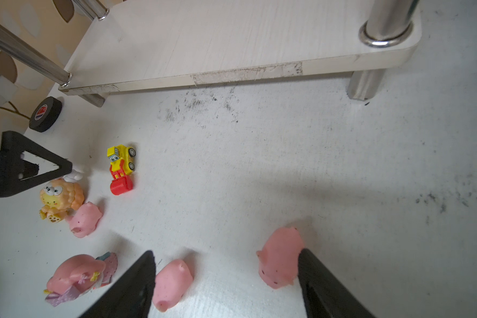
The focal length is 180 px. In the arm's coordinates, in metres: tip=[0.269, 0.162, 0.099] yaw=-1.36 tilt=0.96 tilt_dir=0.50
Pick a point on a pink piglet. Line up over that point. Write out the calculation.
Pink piglet: at (172, 282)
Going straight down, the gripper lands at: (254, 258)
Error right in the image ≈ -0.083 m
Error up in the image ≈ -0.022 m
Image right, in the arm's axes = (cos(yaw), sin(yaw)) = (cos(-1.36), sin(-1.36)) = (0.209, -0.978)
Image up, in the arm's axes = (-sin(yaw), cos(yaw)) = (0.978, 0.209)
Move = error right · image right + error up · image up = -0.083 · (0.209, -0.978) + (-0.022) · (0.978, 0.209) = (-0.039, 0.077) m
Goal = tip + move = (0.269, 0.162) + (-0.039, 0.077) = (0.230, 0.239) m
Distance to move = √((-0.039)² + 0.077²) = 0.086 m
Lined up to begin with (within 0.02 m)? 0.086 ≥ 0.02, so no
